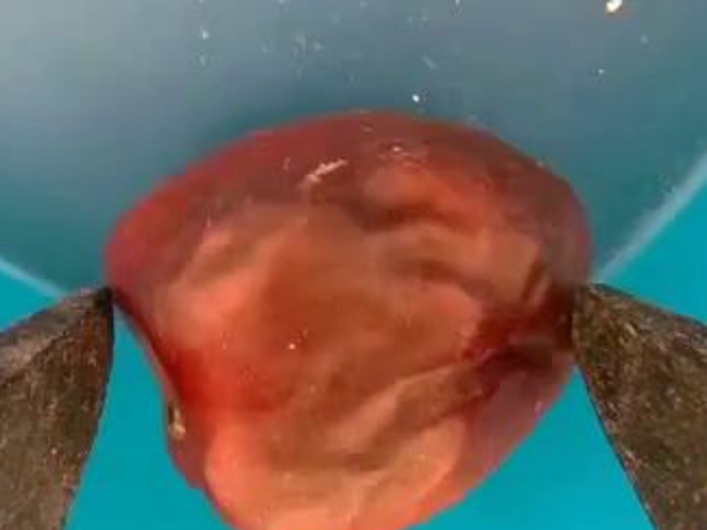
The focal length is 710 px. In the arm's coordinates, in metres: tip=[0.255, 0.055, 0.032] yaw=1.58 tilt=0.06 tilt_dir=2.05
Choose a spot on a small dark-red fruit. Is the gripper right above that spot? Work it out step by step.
Small dark-red fruit: at (343, 326)
Spot straight below the gripper: (361, 312)
Error right in the picture ≈ -0.005 m
Error up in the picture ≈ 0.007 m
Picture right, in the arm's axes = (cos(yaw), sin(yaw)) = (cos(1.58), sin(1.58)) = (-0.009, 1.000)
Picture up, in the arm's axes = (-sin(yaw), cos(yaw)) = (-1.000, -0.009)
Move = error right × picture right + error up × picture up = -0.005 × (-0.009, 1.000) + 0.007 × (-1.000, -0.009) = (-0.007, -0.005) m
Target = tip + move = (0.255, 0.055) + (-0.007, -0.005) = (0.248, 0.050) m
Distance to move = √((-0.007)² + (-0.005)²) = 0.009 m
Lined up (within 0.02 m)? 0.009 < 0.02, so yes
